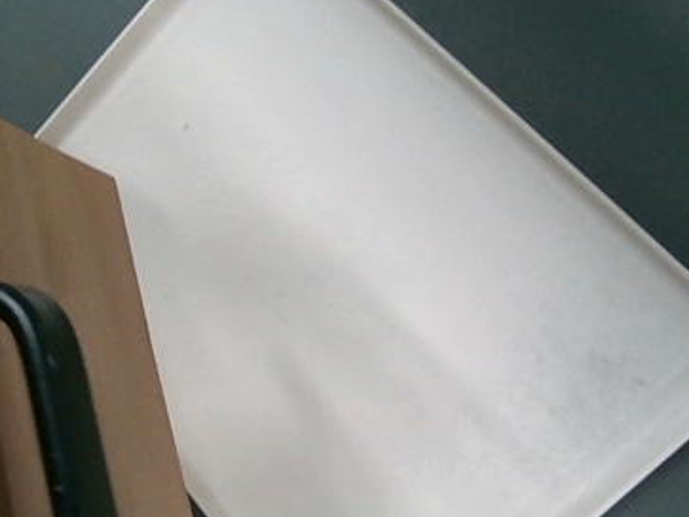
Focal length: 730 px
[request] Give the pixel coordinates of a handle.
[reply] 74,487
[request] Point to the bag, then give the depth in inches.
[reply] bag not found
